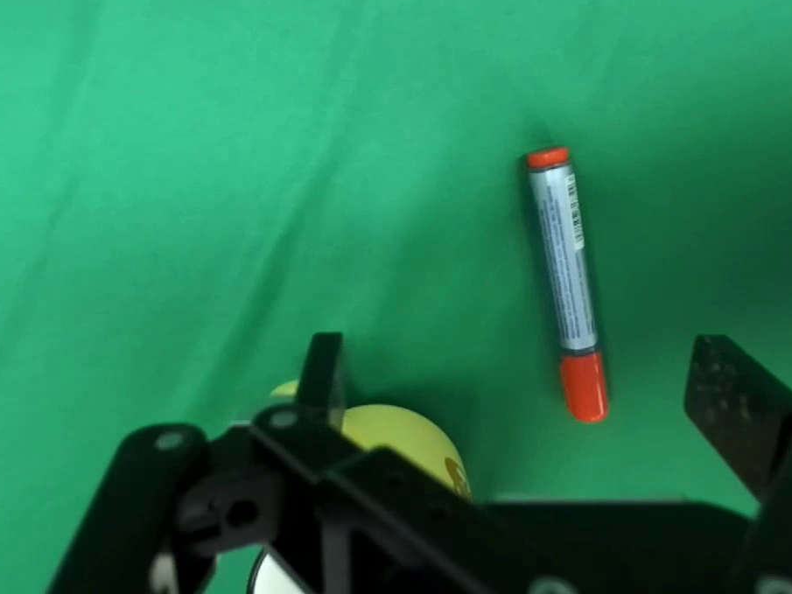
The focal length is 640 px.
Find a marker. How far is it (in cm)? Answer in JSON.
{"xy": [550, 162], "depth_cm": 26.5}
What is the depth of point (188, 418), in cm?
31.1
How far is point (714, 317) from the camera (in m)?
0.30
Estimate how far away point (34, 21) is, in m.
0.26
